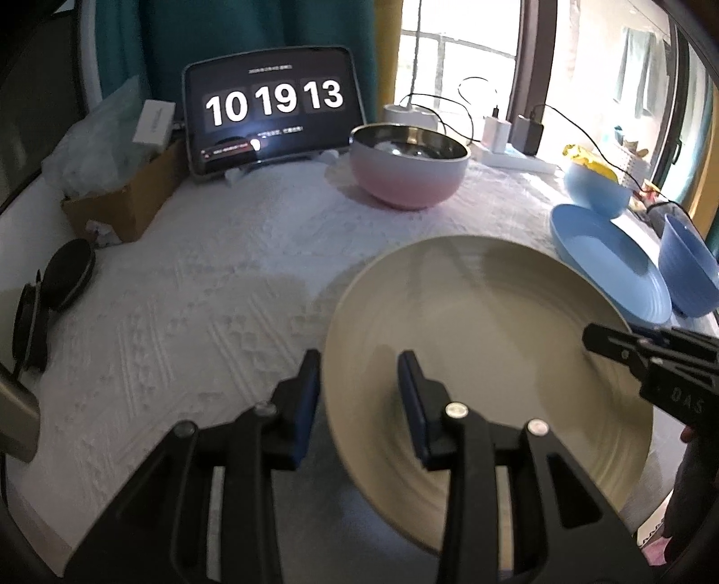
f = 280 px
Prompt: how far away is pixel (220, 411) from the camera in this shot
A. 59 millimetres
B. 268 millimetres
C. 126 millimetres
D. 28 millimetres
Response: C

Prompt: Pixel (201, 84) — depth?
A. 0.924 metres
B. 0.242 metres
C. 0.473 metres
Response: B

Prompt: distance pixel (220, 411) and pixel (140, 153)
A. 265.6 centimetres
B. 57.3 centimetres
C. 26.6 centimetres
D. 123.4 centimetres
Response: C

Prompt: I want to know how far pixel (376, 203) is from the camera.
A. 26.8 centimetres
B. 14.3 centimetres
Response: A

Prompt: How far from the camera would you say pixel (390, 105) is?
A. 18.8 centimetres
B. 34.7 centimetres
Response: B

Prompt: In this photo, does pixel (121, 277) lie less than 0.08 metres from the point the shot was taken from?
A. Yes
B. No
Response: B

